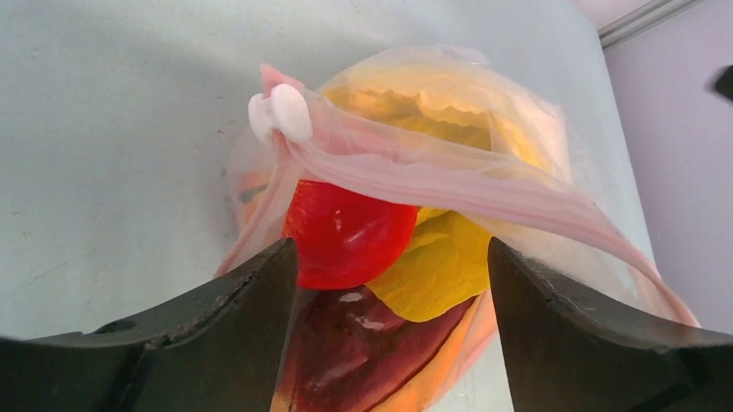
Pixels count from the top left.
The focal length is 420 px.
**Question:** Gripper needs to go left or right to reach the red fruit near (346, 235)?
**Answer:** left

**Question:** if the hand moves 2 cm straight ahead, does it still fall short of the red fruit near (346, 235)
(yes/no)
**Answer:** no

